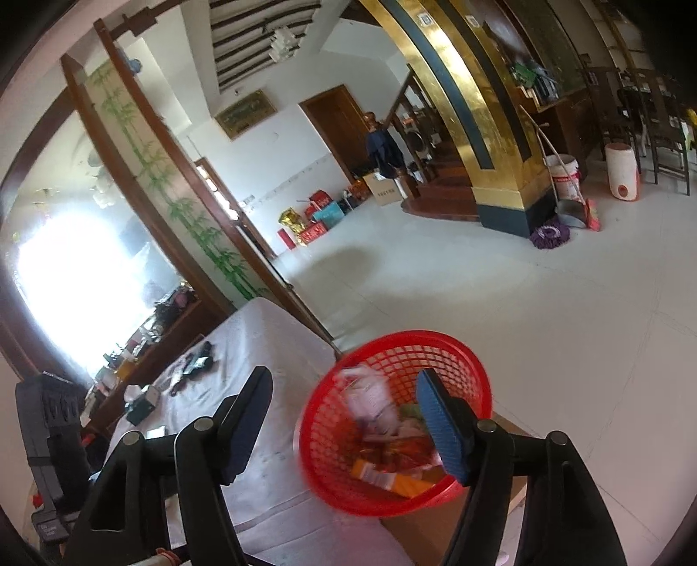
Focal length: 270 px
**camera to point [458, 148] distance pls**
~4.9 ft.

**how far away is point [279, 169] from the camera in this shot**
~13.2 ft.

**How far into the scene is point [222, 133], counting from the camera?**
~11.4 ft.

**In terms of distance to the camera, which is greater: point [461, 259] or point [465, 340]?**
Point [461, 259].

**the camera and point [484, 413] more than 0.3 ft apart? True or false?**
True.

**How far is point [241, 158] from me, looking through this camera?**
~12.3 ft.

